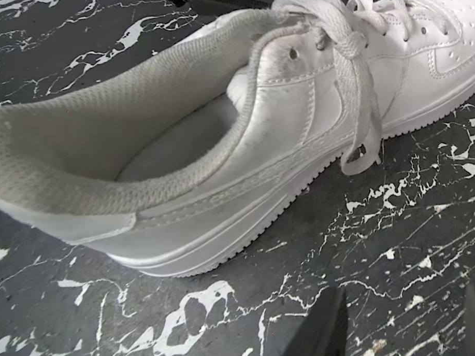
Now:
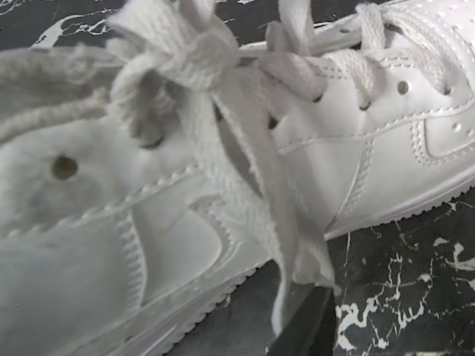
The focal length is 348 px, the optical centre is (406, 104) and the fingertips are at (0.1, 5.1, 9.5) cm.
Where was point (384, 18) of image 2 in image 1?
out of view
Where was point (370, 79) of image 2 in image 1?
[410, 24]
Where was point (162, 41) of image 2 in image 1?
[320, 2]
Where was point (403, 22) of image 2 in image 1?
[413, 1]
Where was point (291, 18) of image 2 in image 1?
out of view
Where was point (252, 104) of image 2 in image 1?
[354, 37]
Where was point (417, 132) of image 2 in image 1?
[431, 56]
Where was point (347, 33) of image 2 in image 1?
[387, 9]
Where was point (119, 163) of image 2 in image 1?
[310, 55]
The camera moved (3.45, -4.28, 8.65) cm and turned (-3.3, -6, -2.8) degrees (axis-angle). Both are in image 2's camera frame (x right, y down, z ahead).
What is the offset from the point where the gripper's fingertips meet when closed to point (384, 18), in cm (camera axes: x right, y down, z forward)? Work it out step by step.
Match in image 1: out of view, so can't triangulate
Depth ≈ 12.7 cm
Right of the camera ≈ -0.8 cm
Down from the camera ≈ -2.9 cm
Offset = (right, down, depth) − fingertips = (-0.8, -2.9, 12.7) − (0.1, 5.1, 9.5) = (-0.9, -8.0, 3.2) cm
Between the fingers? no
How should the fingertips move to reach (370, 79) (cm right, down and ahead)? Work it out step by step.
Match in image 1: (410, 24)
Lens distortion: small
Corrected for the turn = (410, 24) rotated by (3.3, 6, 2.8) degrees = (451, 3)
Shift in x = 451 − 370 = 81 px
Pixels from centre = 451 − 406 = 45 px
Depth = (focal length × move right − pixels from centre × move ahead) / shift = (348 × 3.45 − 45 × 8.65) / 81 = (1200.6 − 389.25) / 81 = 811.35 / 81 = 10.0 cm
Right of the camera = (x − centre x) × depth / focal length = (370 − 406) × 10.0 / 348 = -1.0 cm
Down from the camera = (y − centre y) × depth / focal length = (79 − 104) × 10.0 / 348 = -0.7 cm
Offset = (right, down, depth) − fingertips = (-1.0, -0.7, 10.0) − (0.1, 5.1, 9.5) = (-1.1, -5.8, 0.5) cm
Between the fingers? no
